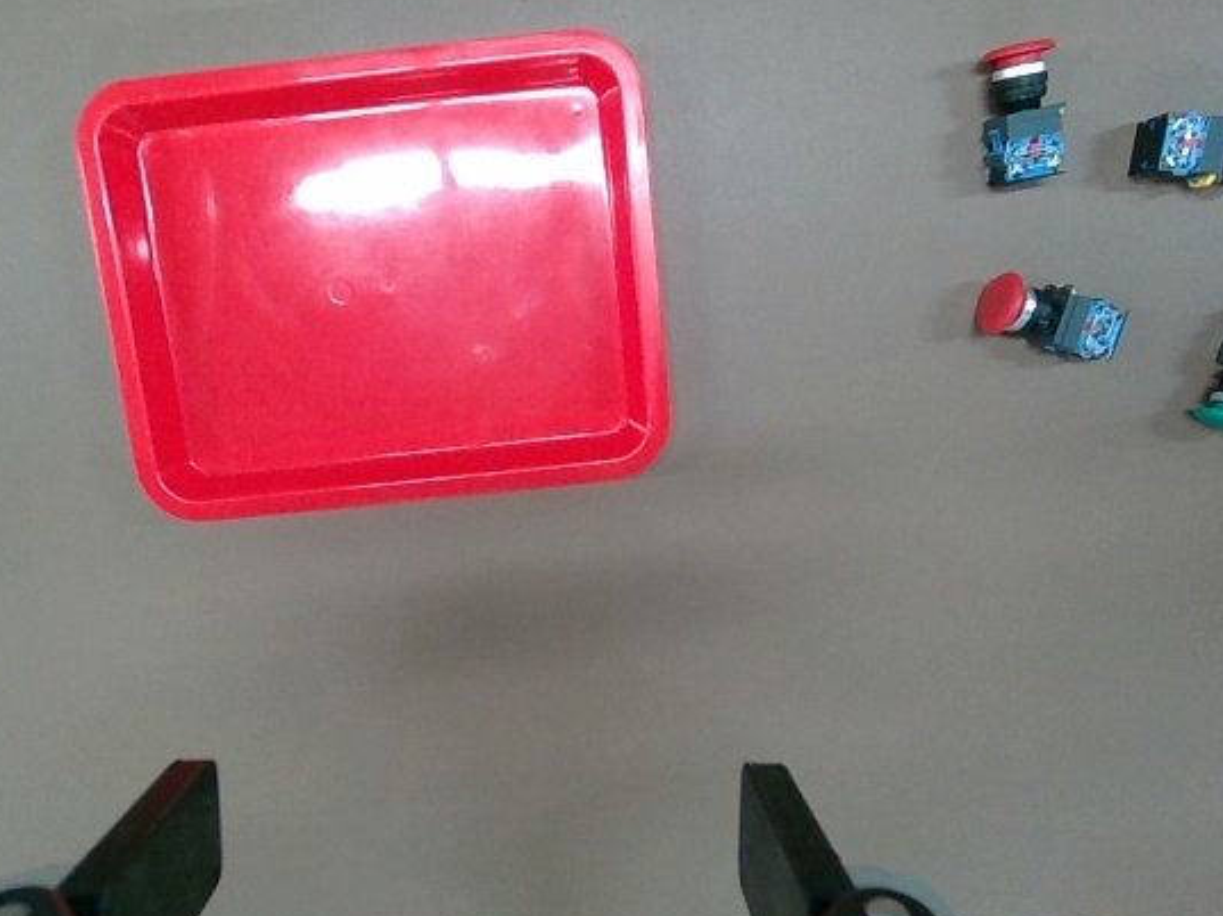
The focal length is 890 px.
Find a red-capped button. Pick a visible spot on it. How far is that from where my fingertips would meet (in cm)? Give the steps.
Where the fingertips would meet: at (482, 781), depth ≈ 16.4 cm
Red-capped button: at (1003, 299), depth ≈ 53.4 cm
Forward = object depth − fingertip depth = 53.4 − 16.4 = 37.0 cm
Right of the fingertips ≈ 29.4 cm
Down from the fingertips ≈ -15.2 cm
Distance = √(forward² + right² + down²) = √(37.0² + 29.4² + (-15.2)²) = 49.6 cm
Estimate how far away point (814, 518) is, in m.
0.579
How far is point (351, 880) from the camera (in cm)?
62.3
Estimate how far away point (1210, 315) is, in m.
0.558
